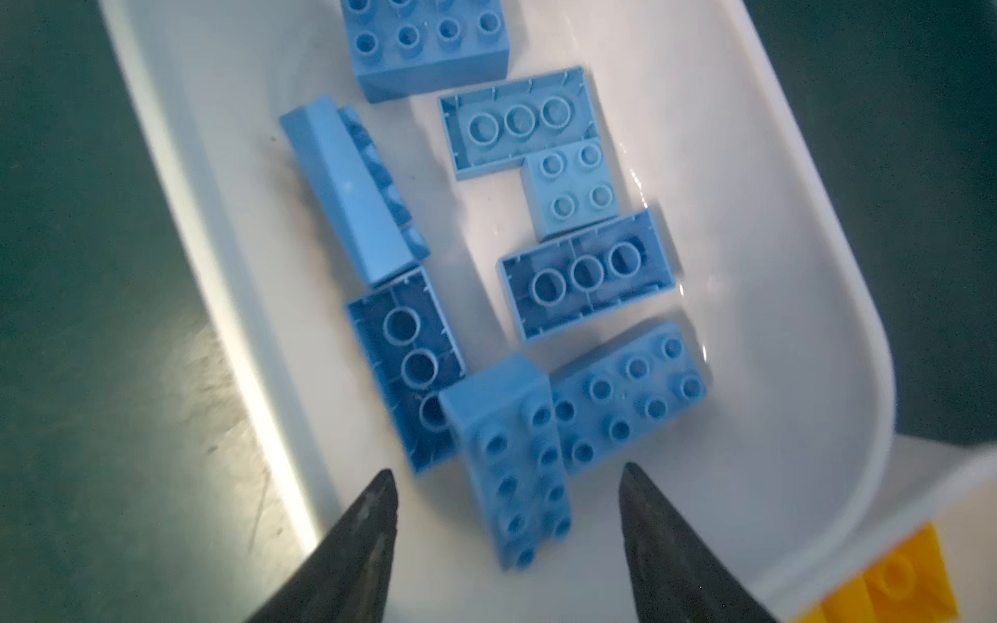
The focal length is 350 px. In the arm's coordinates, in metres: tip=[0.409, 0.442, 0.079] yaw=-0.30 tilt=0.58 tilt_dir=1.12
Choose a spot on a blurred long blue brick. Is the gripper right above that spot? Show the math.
Blurred long blue brick: at (502, 421)
Spot straight below the gripper: (483, 427)
Offset right in the image ≈ 0.002 m
Offset up in the image ≈ 0.013 m
Image right, in the arm's axes = (cos(yaw), sin(yaw)) = (cos(-0.30), sin(-0.30)) = (0.955, -0.296)
Image up, in the arm's axes = (-sin(yaw), cos(yaw)) = (0.296, 0.955)
Move = offset right * image right + offset up * image up = 0.002 * (0.955, -0.296) + 0.013 * (0.296, 0.955) = (0.006, 0.012) m
Target = tip + move = (0.409, 0.442) + (0.006, 0.012) = (0.415, 0.454) m
Distance to move = sqrt(0.006^2 + 0.012^2) = 0.013 m
Lined up (within 0.02 m)? 0.013 < 0.02, so yes
